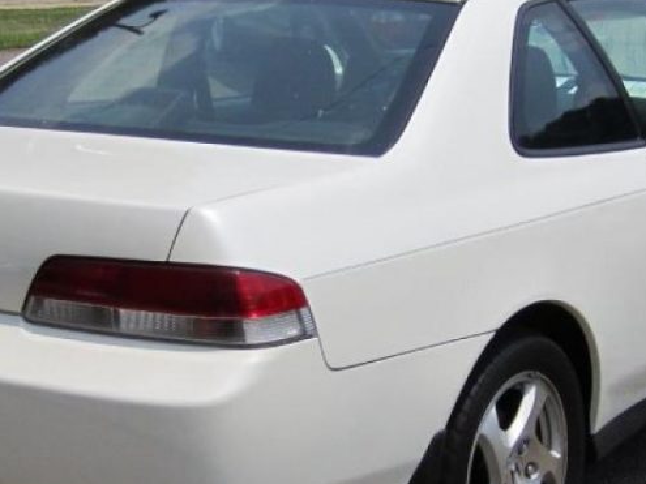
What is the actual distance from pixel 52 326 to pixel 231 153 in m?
0.67

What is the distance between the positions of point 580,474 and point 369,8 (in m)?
1.35

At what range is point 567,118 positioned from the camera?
13.9ft

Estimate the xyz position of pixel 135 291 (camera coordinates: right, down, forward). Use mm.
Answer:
(-381, 101, 3253)

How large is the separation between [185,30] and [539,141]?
3.47 ft

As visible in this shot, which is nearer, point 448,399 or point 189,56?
point 448,399

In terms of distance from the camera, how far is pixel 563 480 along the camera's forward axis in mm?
4071

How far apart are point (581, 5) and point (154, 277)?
1.86 meters

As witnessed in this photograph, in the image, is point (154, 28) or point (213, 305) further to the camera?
point (154, 28)

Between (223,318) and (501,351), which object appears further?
(501,351)

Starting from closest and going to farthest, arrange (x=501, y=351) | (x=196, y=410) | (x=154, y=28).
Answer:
(x=196, y=410)
(x=501, y=351)
(x=154, y=28)

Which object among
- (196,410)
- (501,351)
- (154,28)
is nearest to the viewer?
(196,410)

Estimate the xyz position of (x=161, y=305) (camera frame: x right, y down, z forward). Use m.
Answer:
(-0.33, 0.13, 3.23)

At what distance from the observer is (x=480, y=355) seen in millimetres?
3681

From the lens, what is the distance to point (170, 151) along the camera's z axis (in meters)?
3.79

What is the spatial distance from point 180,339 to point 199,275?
134 mm

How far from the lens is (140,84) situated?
4.30 meters

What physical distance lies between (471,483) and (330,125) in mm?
919

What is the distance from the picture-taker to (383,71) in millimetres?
4013

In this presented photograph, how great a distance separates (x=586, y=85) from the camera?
14.4ft

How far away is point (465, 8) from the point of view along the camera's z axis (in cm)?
419

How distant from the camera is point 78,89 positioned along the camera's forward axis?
436 cm

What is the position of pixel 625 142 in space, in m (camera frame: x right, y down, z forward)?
(0.83, -0.27, 4.40)
